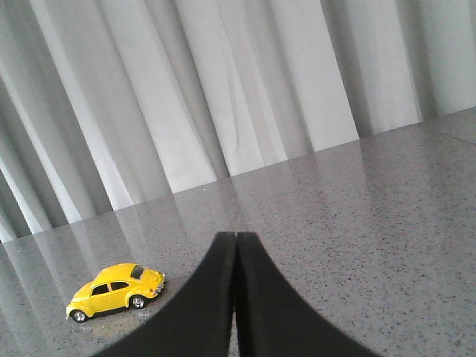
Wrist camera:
Question: Hey, how wide's the yellow beetle?
Answer: 5 cm.

Question: What's the depth of the yellow beetle in this frame?
Answer: 40 cm.

Question: Please estimate the real-world length of the yellow beetle, taking its longest visible dimension.
Answer: 10 cm.

